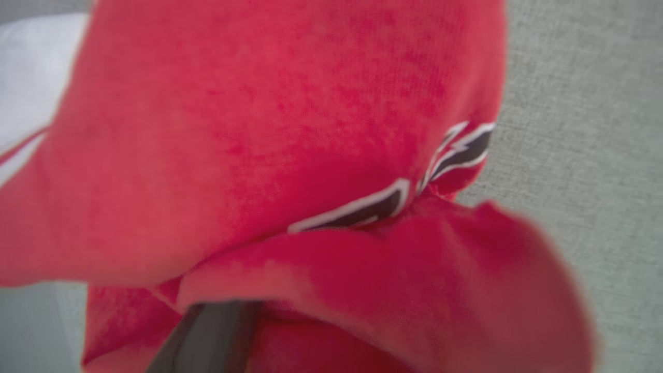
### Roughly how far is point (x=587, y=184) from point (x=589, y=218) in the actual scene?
0.013 m.

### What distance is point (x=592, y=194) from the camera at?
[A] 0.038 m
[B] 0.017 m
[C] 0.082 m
[C]

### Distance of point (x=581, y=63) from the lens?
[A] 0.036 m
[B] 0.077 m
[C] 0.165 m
[B]

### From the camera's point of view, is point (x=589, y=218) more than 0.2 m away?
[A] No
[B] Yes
[A]

